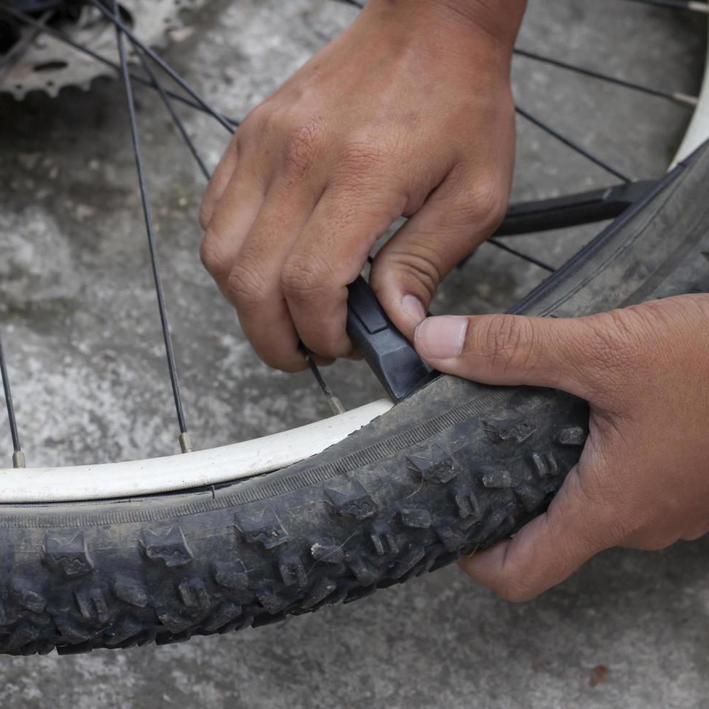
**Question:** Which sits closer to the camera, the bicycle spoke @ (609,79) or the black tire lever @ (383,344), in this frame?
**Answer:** black tire lever

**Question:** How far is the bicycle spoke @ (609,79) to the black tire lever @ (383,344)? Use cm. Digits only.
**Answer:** 19.9

